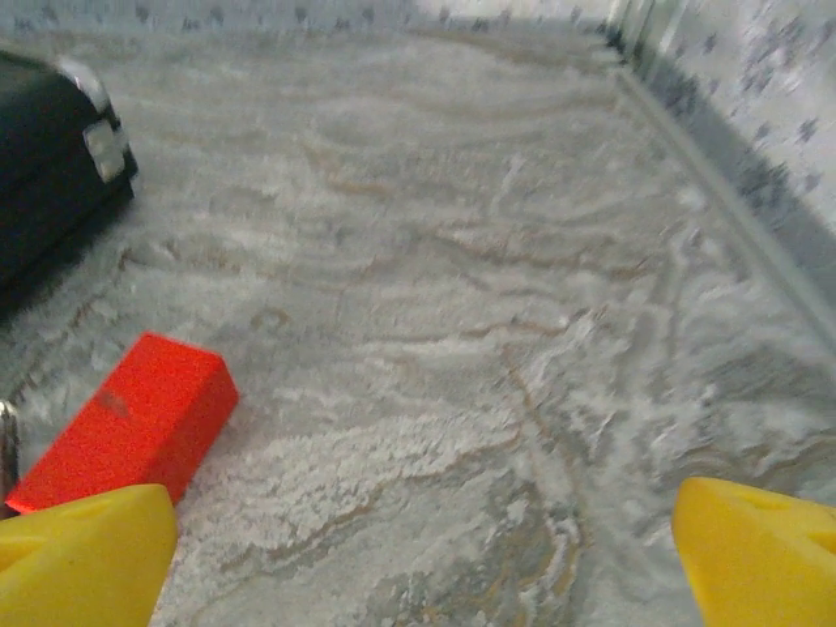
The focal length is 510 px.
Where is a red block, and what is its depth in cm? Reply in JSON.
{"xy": [152, 421], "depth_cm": 14.8}
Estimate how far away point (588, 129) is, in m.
0.316
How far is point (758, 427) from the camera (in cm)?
19.5
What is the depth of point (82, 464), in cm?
13.9
